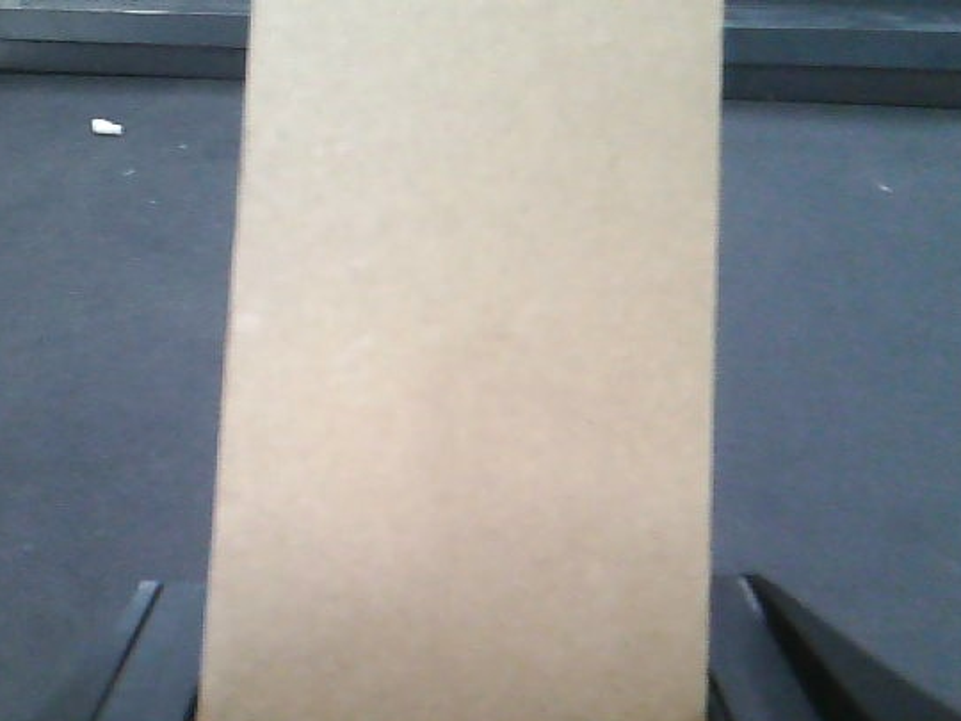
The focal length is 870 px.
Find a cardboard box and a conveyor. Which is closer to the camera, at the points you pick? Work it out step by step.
Cardboard box: at (467, 410), depth ≈ 8.6 cm
Conveyor: at (32, 394), depth ≈ 66.2 cm
Comparison: 8.6 < 66.2
Answer: cardboard box
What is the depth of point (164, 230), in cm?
83.9
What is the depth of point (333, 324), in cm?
8.7
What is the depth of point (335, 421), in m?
0.086
